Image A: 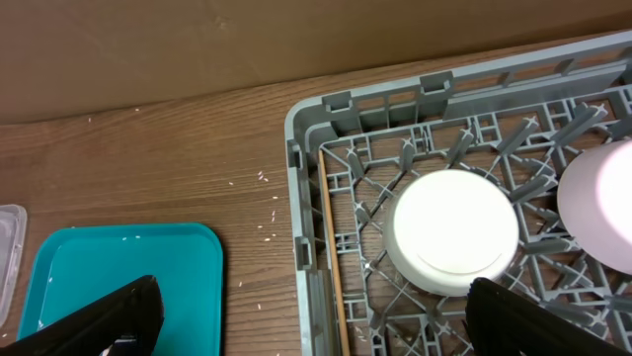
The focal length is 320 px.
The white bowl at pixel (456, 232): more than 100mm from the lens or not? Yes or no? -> Yes.
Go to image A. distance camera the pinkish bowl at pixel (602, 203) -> 247mm.
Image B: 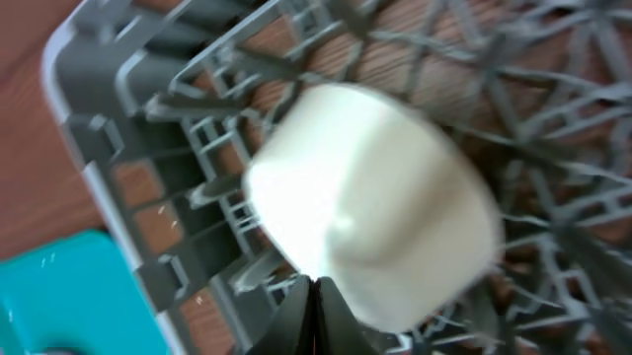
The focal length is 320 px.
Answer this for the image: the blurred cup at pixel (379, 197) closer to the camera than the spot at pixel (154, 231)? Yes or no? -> Yes.
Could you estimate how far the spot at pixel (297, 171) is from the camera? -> 124mm.
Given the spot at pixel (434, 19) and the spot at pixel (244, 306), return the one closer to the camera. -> The spot at pixel (434, 19).
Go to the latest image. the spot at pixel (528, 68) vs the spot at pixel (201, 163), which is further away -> The spot at pixel (201, 163).
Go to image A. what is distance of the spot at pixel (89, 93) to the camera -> 476mm.
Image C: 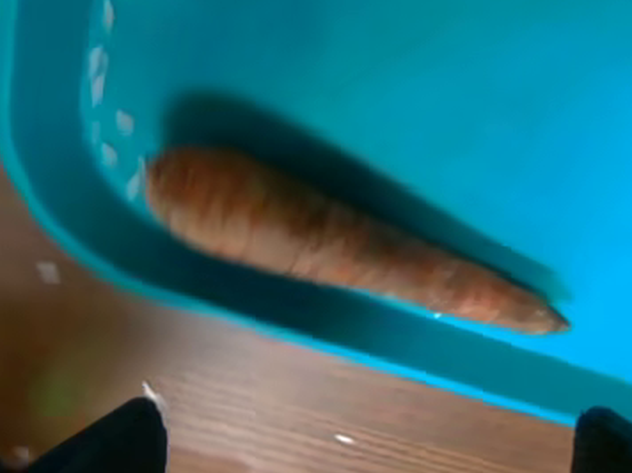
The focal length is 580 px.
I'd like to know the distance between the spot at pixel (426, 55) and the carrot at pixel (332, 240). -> 51mm.
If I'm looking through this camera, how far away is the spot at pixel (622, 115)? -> 139mm.
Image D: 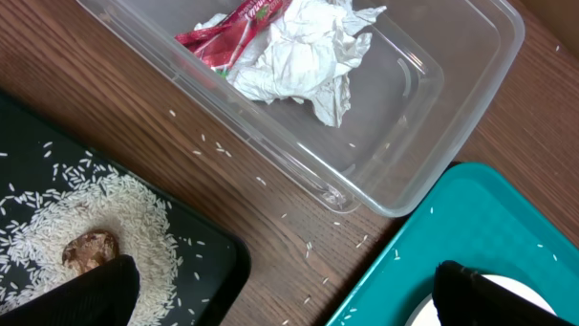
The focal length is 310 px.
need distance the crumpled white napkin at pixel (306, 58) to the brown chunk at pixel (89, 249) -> 228mm.
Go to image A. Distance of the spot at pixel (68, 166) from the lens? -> 519mm.
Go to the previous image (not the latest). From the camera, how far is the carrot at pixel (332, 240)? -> 144mm.
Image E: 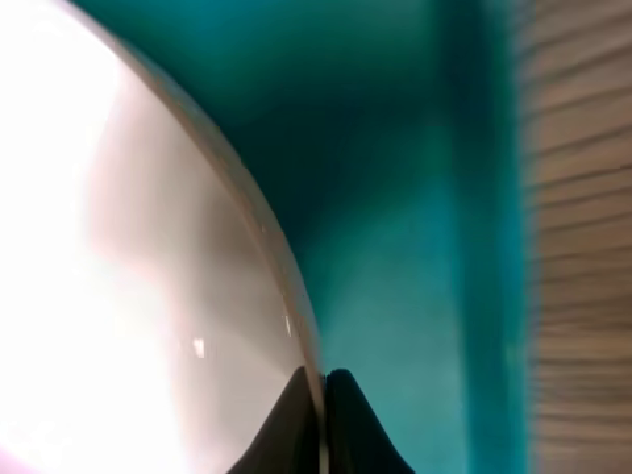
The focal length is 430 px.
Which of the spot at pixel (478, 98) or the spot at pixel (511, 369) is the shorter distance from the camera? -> The spot at pixel (478, 98).
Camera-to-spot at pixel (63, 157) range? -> 123mm.
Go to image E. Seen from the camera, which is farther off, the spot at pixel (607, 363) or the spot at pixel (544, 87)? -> The spot at pixel (607, 363).
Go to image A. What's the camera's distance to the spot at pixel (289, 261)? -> 386mm.
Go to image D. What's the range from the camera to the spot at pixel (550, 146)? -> 349mm.
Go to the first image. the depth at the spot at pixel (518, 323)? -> 72mm.
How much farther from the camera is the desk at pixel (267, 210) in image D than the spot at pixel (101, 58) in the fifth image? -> 169mm.
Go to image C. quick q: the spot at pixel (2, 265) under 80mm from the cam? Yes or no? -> No.
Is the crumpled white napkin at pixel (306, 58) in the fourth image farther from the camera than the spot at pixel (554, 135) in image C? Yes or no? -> Yes.
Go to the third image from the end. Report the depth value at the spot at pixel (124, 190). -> 169mm.
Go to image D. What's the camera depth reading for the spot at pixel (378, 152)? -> 301mm.
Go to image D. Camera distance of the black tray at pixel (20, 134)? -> 248mm.
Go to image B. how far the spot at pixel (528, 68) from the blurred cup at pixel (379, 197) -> 140mm.
